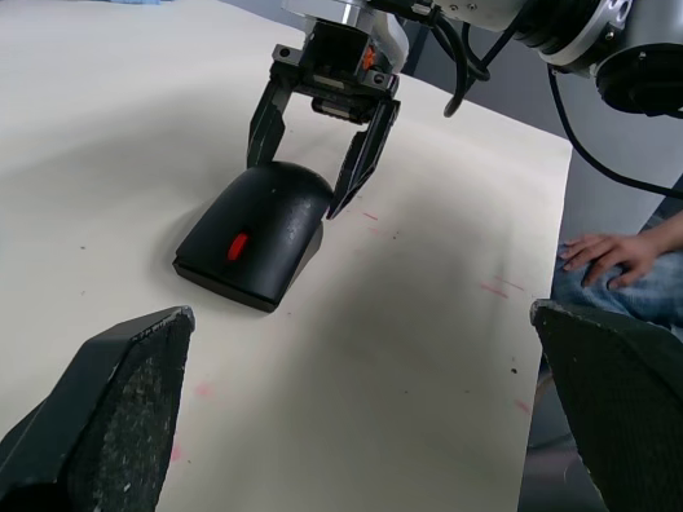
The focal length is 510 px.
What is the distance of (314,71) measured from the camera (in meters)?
0.308

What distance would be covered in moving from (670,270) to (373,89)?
871 millimetres

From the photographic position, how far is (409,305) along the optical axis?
295mm

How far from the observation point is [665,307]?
93.3 cm

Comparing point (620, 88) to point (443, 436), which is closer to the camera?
point (443, 436)

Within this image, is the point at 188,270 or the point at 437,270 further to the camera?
the point at 437,270

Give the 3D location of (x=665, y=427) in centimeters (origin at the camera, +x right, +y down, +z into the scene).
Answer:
(4.2, 2.2, 6.7)

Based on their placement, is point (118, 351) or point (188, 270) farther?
point (188, 270)

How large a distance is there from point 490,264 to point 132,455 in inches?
12.78

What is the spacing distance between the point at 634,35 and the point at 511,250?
0.158 m

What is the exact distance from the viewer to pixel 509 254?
0.385 m

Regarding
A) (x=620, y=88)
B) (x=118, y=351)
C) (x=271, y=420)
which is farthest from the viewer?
(x=620, y=88)

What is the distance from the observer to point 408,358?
25.6 cm

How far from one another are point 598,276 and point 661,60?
26.64 inches

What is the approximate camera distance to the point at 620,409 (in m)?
0.076

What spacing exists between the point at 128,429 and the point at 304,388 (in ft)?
0.514

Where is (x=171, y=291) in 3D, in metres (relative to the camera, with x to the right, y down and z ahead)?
(-0.085, 0.018, 0.250)

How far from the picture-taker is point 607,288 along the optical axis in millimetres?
924

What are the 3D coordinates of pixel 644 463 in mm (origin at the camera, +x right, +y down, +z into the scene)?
(42, 29, 71)

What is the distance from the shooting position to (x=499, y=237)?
0.407 m

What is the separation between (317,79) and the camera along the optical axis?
313mm

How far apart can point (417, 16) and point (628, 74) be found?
146 mm

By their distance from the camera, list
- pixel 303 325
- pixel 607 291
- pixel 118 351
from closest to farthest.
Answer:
1. pixel 118 351
2. pixel 303 325
3. pixel 607 291
